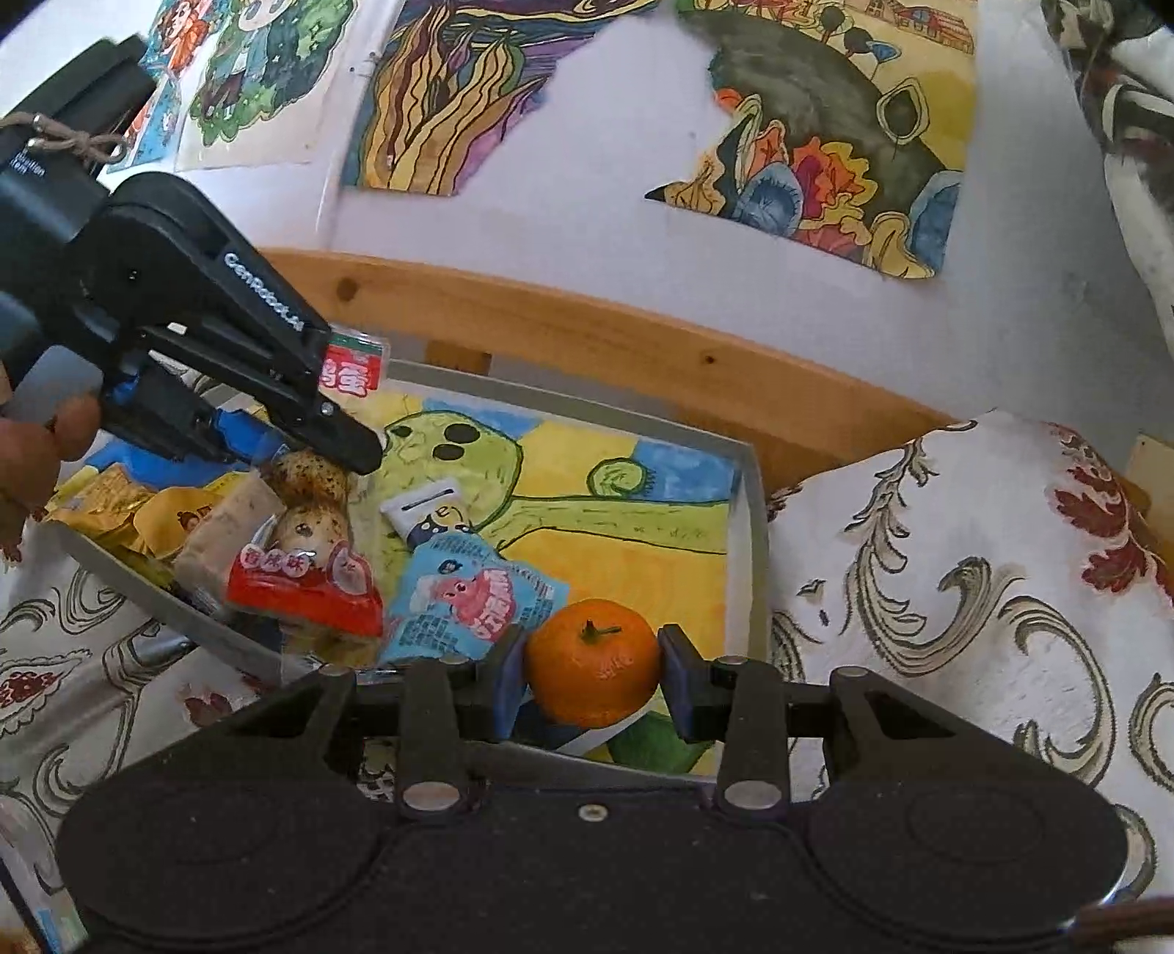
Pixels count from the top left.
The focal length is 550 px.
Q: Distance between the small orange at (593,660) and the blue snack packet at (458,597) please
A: ~8 centimetres
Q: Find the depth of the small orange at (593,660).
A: The camera is 12 centimetres from the small orange at (593,660).
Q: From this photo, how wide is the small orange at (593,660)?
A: I'd estimate 3 centimetres.
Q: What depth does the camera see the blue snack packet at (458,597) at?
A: That's 19 centimetres.
